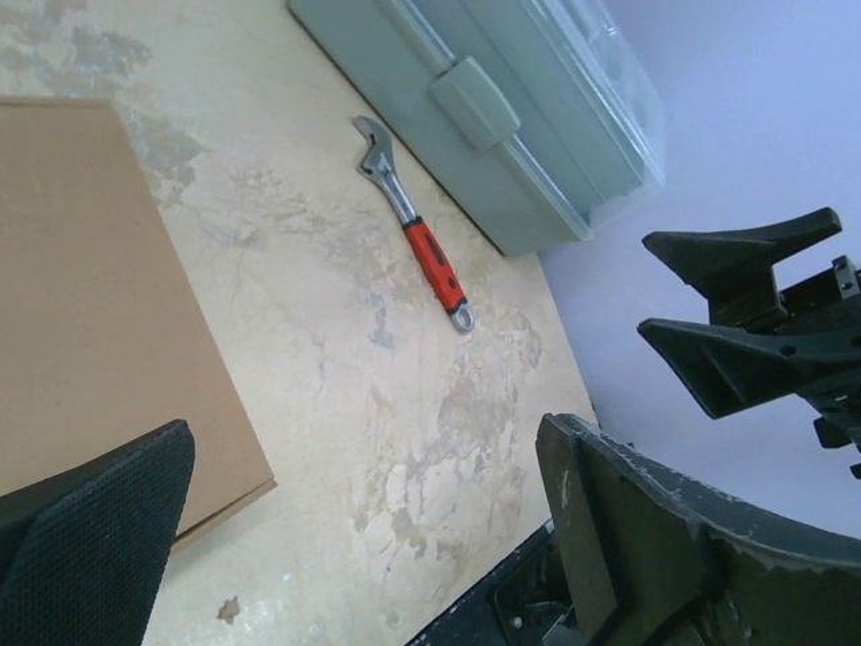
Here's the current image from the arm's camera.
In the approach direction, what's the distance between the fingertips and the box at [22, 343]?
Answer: 4.0 inches.
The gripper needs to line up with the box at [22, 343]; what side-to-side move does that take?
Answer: Left 7.1 inches.
